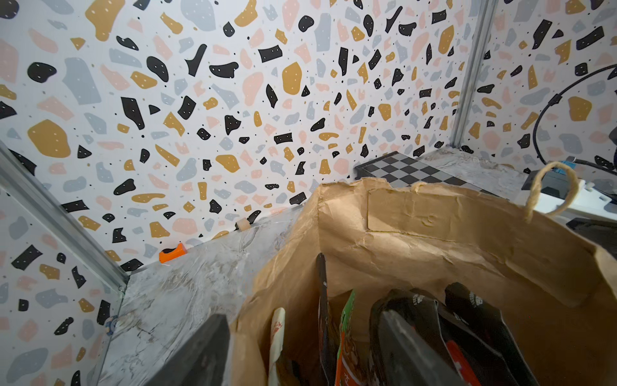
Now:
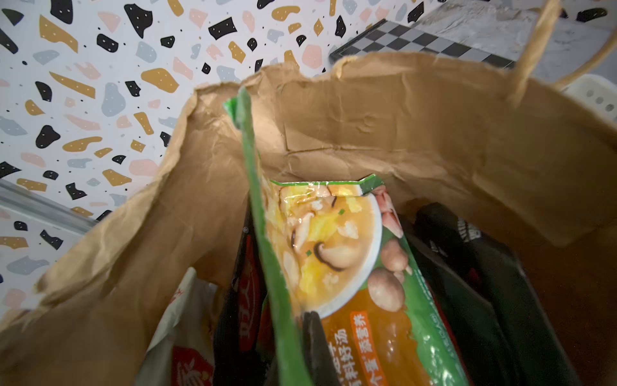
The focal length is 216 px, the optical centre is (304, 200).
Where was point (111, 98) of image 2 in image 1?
[187, 168]
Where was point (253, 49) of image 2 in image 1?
[300, 154]
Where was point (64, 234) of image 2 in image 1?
[88, 274]
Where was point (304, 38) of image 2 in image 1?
[337, 153]
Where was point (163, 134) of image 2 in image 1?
[212, 201]
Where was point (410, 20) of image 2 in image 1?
[414, 155]
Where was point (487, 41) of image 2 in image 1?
[477, 180]
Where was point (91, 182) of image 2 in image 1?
[136, 230]
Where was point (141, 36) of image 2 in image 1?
[227, 133]
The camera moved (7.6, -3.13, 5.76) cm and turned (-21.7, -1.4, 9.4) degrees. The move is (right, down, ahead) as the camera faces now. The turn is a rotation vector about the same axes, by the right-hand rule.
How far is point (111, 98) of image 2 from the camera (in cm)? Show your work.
Same point in image 1: (187, 168)
Lens distortion: small, but non-square pixels can throw off triangulation
Depth by eye ≈ 41.3 cm
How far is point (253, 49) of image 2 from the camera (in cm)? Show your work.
Same point in image 1: (300, 154)
Lens distortion: small, but non-square pixels can throw off triangulation
Depth by eye ≈ 48.1 cm
